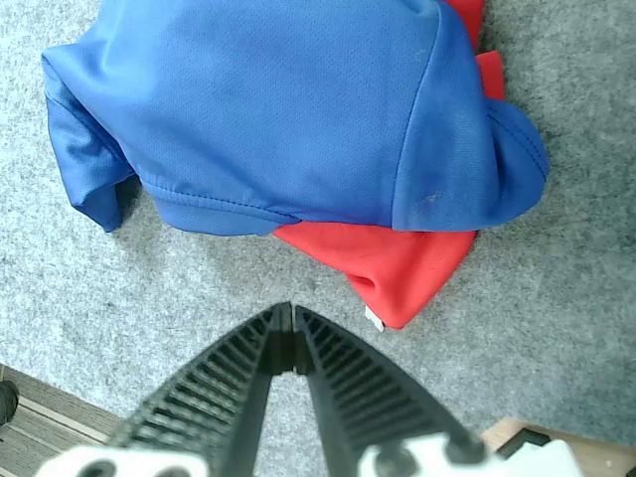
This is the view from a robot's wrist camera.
(1) Range to the point at (226, 95)? [inches]
Solution: 8.0 inches
(2) distance from camera to the point at (114, 100)? [inches]
Solution: 8.8 inches
(3) How distant is the point at (315, 263) from the point at (622, 152)? [inches]
Solution: 6.8 inches
(4) Find the depth of the point at (158, 438). [inches]
Solution: 3.1 inches
(5) ok so the point at (56, 403) and the point at (622, 152), which one is further away from the camera in this shot
Solution: the point at (56, 403)
(6) Which object lies further away from the lens, the point at (315, 263) or the point at (267, 130)?
Solution: the point at (315, 263)
(7) How far is the point at (267, 130) located from the point at (56, 403)? [inches]
Solution: 55.1 inches
(8) Measure how far the point at (158, 438) and the point at (114, 100) are from each other. [inches]
Solution: 7.5 inches
